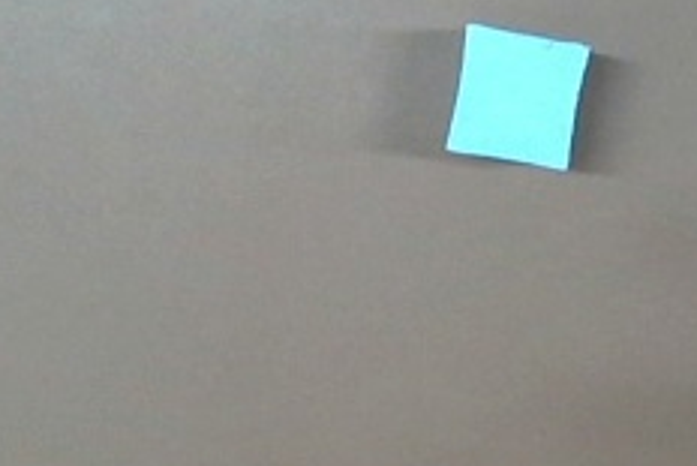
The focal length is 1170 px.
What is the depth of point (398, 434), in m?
0.652
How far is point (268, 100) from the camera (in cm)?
61.7
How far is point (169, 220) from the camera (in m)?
0.632
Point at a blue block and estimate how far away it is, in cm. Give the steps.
Position in the image: (521, 82)
Edge pixels: (507, 159), (529, 37)
Span in pixels = sqrt((529 - 507)^2 + (159 - 37)^2) = 124 px
Physical span: about 5.7 cm
Distance = focal length * physical span / span in pixels = 1170 * 5.7 / 124 = 53.8 cm
